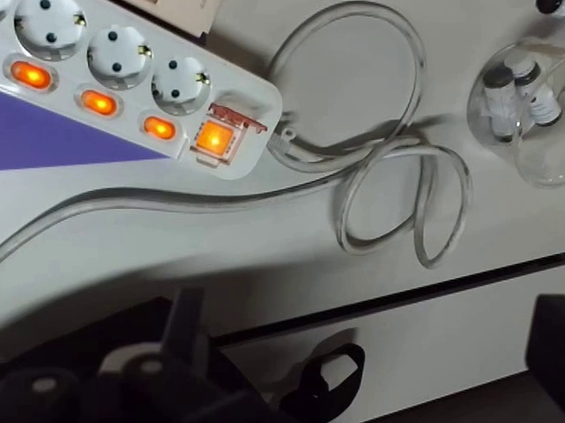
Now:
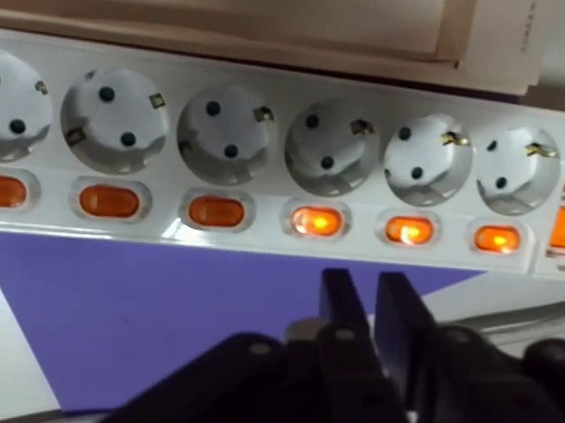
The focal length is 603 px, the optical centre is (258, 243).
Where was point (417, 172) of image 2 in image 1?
[117, 66]
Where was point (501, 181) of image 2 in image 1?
[175, 92]
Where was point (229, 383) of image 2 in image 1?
on the gripper
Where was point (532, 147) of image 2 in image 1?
[200, 75]
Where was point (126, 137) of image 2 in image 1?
out of view
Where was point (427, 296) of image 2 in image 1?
[115, 164]
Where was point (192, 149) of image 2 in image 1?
out of view
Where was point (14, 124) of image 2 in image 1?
out of view
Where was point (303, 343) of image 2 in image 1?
on the gripper
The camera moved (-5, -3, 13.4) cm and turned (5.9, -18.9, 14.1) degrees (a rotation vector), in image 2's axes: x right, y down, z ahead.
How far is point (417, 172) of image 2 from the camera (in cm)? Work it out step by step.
Match in image 1: (117, 66)
Lens distortion: small
With the camera's turn undone = (117, 66) rotated by (-5.9, 18.9, -14.1) degrees = (288, 149)
Disparity in x = 288 - 417 = -129 px
Pixels from centre = 288 - 258 = 30 px
Depth = (focal length × move right - pixels from centre × move ahead) / disparity = (603 × (-5) - 30 × 13.4) / (-129) = (-3015 - 402) / (-129) = -3417 / (-129) = 26.5 cm
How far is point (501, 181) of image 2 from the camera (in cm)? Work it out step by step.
Match in image 1: (175, 92)
Lens distortion: small
With the camera's turn undone = (175, 92) rotated by (-5.9, 18.9, -14.1) degrees = (347, 156)
Disparity in x = 347 - 501 = -154 px
Pixels from centre = 347 - 258 = 89 px
Depth = (focal length × move right - pixels from centre × move ahead) / disparity = (603 × (-5) - 89 × 13.4) / (-154) = (-3015 - 1192.6) / (-154) = -4207.6 / (-154) = 27.3 cm
